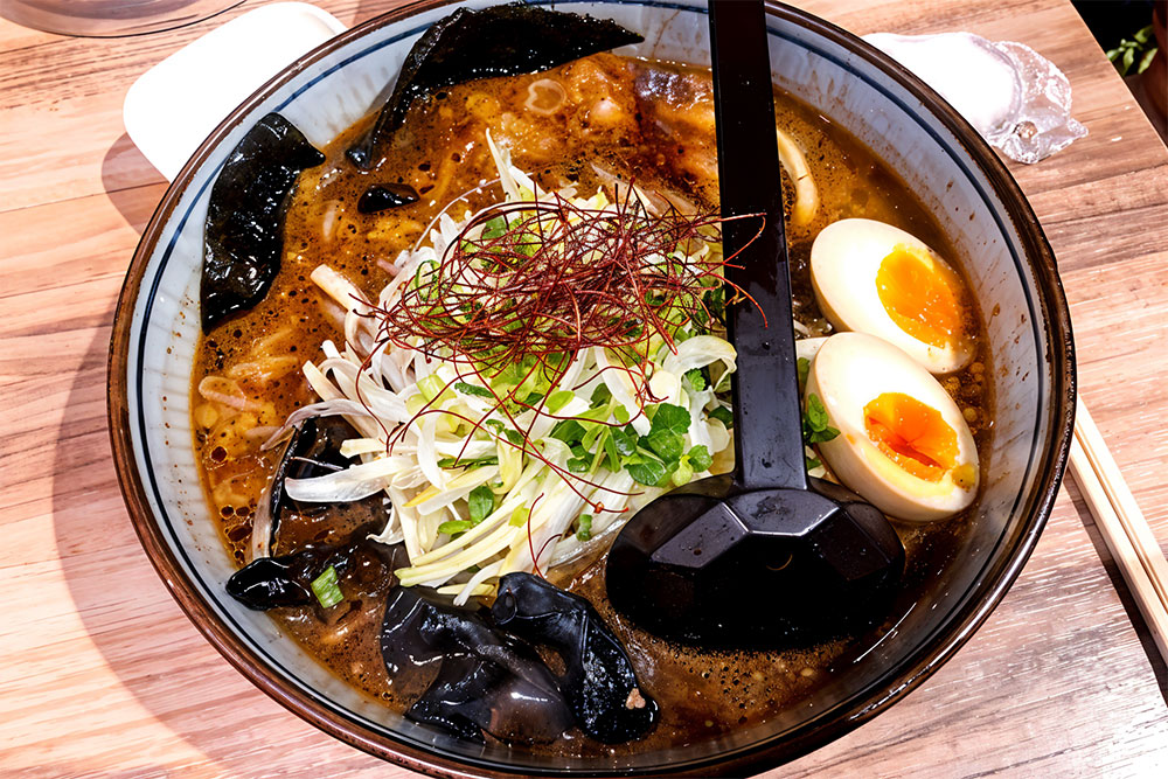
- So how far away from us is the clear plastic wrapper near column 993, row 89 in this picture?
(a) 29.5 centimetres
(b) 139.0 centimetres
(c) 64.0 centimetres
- a
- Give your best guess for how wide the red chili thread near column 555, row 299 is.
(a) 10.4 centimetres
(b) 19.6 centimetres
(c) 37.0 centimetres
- a
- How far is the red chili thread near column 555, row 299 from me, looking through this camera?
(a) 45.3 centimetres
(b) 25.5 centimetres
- b
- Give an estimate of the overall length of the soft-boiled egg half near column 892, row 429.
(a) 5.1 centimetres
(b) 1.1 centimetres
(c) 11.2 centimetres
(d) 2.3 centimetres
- a
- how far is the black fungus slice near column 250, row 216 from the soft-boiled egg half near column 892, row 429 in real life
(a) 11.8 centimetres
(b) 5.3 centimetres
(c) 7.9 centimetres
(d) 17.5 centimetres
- d
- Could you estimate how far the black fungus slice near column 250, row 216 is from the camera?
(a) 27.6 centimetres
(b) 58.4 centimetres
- a
